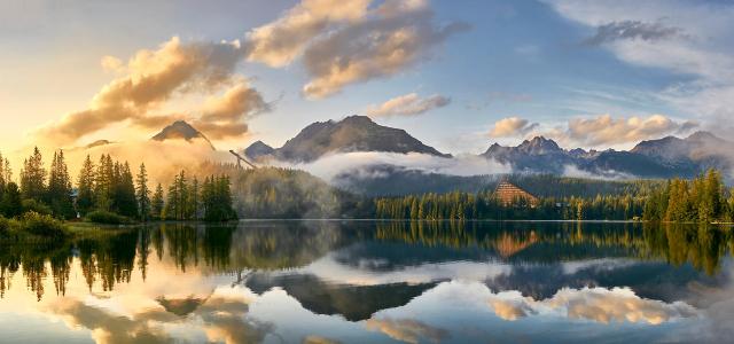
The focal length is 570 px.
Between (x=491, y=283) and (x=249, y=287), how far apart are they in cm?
1815

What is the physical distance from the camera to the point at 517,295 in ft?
124

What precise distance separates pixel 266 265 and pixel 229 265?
11.3 feet

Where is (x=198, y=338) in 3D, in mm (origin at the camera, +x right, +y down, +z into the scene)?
(-7229, 7179, 24391)

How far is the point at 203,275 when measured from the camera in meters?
45.9

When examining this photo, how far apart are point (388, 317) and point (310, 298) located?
278 inches

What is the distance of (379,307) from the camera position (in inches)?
1282

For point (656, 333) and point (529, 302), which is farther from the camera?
point (529, 302)

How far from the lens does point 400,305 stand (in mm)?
33562

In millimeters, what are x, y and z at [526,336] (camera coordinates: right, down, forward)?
(7240, 7448, 25656)

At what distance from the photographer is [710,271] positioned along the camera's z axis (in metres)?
49.9

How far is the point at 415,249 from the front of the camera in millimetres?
79562

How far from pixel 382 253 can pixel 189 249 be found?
24806mm

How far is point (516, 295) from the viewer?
37.8 m

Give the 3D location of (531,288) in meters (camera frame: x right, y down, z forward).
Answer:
(12.02, 8.50, 41.41)

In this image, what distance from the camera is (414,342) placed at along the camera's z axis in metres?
24.3

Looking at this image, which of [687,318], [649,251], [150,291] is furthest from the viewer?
[649,251]

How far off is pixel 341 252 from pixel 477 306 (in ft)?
134

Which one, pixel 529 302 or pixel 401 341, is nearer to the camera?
pixel 401 341

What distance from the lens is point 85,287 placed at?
38531 mm

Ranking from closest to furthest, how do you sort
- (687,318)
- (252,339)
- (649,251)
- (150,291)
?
(252,339), (687,318), (150,291), (649,251)

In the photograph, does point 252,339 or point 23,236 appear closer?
point 252,339

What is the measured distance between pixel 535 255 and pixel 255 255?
34734 mm
